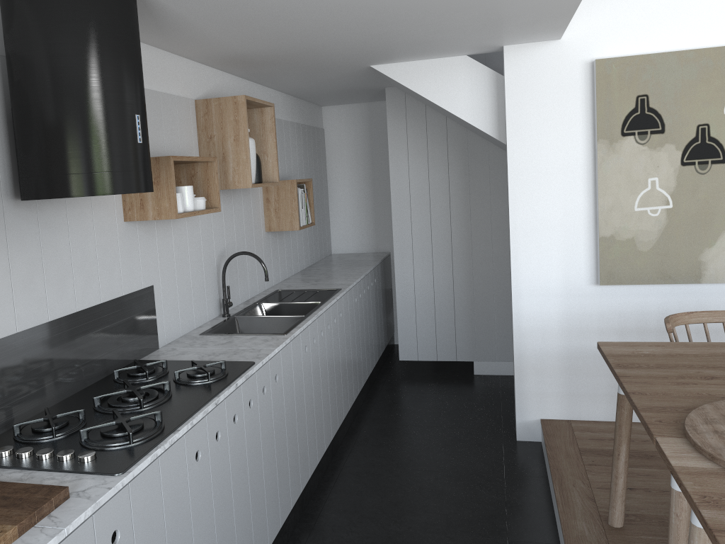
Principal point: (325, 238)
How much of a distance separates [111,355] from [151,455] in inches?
34.8

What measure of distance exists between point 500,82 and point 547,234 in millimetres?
930

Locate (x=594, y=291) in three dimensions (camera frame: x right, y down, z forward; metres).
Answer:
(1.51, 0.30, 3.51)

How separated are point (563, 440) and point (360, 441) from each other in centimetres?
118

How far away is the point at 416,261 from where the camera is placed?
4961 millimetres

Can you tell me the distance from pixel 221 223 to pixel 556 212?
1.90 meters

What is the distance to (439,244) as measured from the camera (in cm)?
490

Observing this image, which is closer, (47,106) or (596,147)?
(47,106)

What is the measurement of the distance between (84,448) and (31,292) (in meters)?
0.60

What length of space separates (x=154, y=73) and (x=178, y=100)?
0.22 metres

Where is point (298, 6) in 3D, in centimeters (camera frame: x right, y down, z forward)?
(-11, -90, 242)

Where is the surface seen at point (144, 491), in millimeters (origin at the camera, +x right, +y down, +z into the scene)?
(-492, 687, 1696)

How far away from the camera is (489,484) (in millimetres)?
3219

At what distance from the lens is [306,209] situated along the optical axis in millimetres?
4431

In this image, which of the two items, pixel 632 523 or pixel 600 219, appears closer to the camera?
pixel 632 523

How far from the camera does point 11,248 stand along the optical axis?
203cm

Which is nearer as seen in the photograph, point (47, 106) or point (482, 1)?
point (47, 106)

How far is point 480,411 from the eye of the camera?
4.20 m

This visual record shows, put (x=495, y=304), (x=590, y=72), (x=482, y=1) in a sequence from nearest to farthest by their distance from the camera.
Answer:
(x=482, y=1)
(x=590, y=72)
(x=495, y=304)

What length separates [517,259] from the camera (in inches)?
142

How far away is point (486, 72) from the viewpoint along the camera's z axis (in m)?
3.69

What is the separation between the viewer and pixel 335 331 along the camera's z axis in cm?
377

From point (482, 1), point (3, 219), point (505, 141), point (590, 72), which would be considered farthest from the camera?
point (505, 141)
